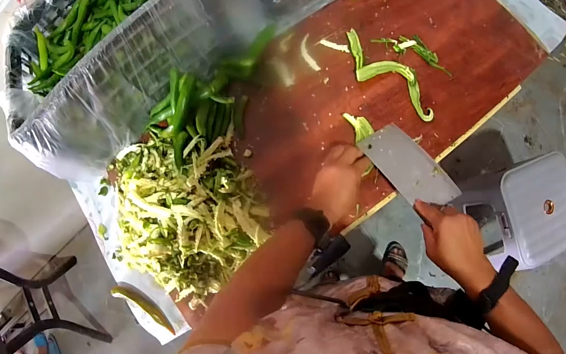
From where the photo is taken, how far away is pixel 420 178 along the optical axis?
48.3 cm

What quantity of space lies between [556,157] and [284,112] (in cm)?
84.3

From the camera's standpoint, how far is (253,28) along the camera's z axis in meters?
0.604

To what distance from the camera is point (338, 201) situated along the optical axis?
0.473 meters

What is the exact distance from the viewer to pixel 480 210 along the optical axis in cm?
117.8

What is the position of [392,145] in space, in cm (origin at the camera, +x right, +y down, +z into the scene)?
(18.9, -5.4, 53.0)

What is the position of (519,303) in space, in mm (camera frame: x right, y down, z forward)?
(298, 160, 299)

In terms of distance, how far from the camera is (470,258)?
34.9cm

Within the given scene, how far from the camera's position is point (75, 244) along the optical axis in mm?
1392

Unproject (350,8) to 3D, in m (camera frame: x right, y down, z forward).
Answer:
(0.142, -0.361, 0.603)

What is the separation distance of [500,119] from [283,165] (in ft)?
3.901

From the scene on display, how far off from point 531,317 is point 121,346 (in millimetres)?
1621

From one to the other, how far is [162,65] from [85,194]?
0.359m

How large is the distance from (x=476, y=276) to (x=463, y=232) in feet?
0.200

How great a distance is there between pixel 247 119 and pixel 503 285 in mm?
509

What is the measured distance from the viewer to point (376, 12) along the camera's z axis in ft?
1.956

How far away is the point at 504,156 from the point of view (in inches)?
46.54

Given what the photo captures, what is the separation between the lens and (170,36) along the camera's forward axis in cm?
46.8
